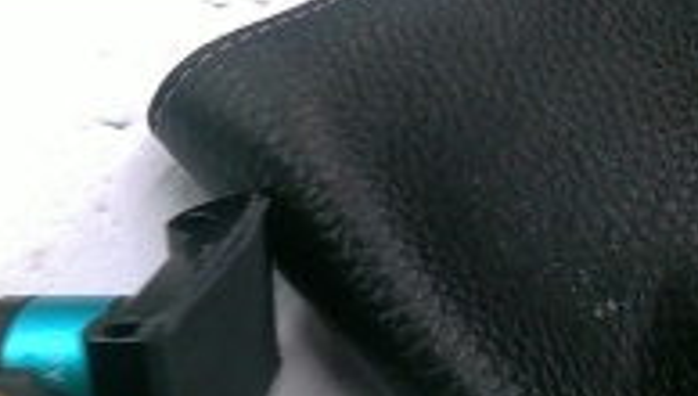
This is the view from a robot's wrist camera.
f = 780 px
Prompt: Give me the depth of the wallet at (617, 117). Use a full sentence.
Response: The wallet at (617, 117) appears at a camera distance of 0.103m.

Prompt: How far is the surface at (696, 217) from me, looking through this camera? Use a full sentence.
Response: Along the camera's viewing axis, the surface at (696, 217) is 0.097m out.

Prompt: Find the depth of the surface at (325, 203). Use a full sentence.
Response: The surface at (325, 203) appears at a camera distance of 0.092m.

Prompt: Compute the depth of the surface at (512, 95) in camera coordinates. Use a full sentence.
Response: From where the picture was taken, the surface at (512, 95) is about 0.103m away.

